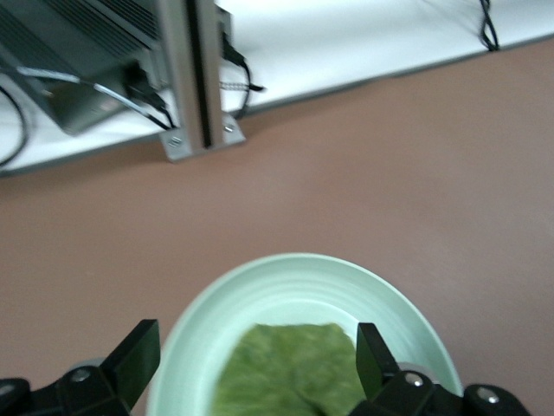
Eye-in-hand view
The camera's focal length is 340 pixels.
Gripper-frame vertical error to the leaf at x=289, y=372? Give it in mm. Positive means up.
-53
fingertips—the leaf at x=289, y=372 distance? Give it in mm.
82
